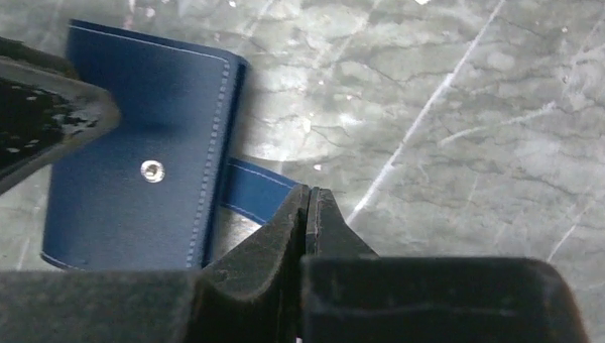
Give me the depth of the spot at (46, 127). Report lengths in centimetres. approximately 13.6 centimetres
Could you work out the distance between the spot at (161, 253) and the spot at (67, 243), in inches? approximately 1.8 inches
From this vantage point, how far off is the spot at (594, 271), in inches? approximately 6.7 inches
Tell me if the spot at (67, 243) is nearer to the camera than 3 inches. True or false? false
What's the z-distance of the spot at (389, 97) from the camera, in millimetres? approximately 173 millimetres
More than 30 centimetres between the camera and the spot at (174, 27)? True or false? false
